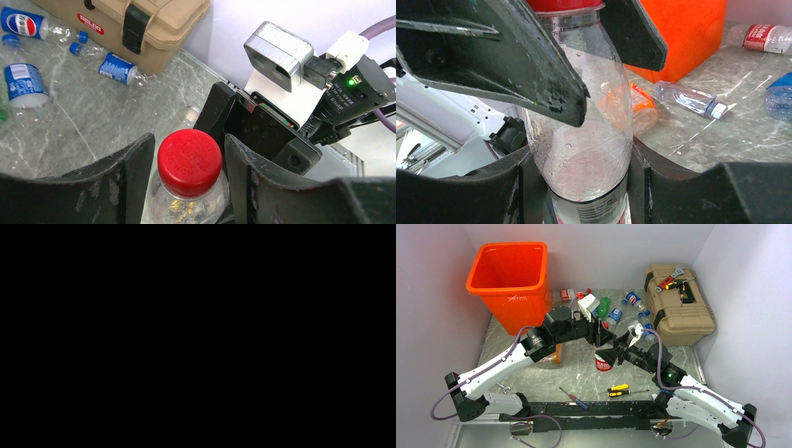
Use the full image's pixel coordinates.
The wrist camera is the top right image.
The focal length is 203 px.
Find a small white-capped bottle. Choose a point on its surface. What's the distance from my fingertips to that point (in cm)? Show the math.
Where the fingertips would meet: pixel (589, 136), depth ≈ 14.9 cm
Small white-capped bottle: pixel (690, 100), depth ≈ 45.0 cm
Forward = object depth − fingertip depth = 45.0 − 14.9 = 30.1 cm
Right of the fingertips ≈ 21.2 cm
Down from the fingertips ≈ -4.2 cm
Total distance = √(forward² + right² + down²) = √(30.1² + 21.2² + (-4.2)²) = 37.1 cm
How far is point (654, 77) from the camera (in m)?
0.562
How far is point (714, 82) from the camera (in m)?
0.510
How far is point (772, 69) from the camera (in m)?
0.472
